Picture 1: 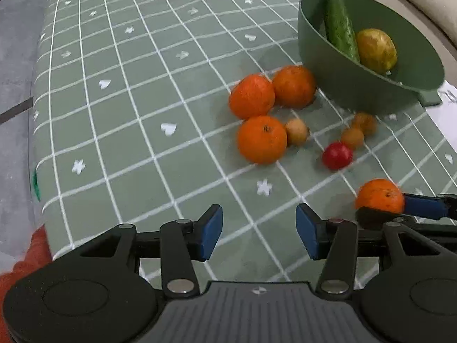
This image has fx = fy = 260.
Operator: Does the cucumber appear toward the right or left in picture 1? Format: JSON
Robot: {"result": "right"}
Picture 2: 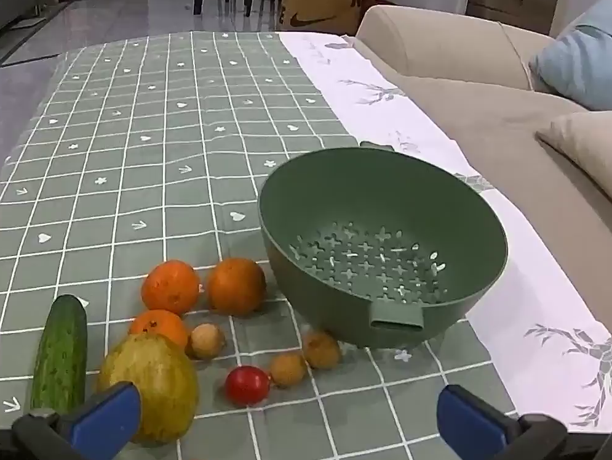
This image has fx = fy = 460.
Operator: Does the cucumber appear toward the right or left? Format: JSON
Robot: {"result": "left"}
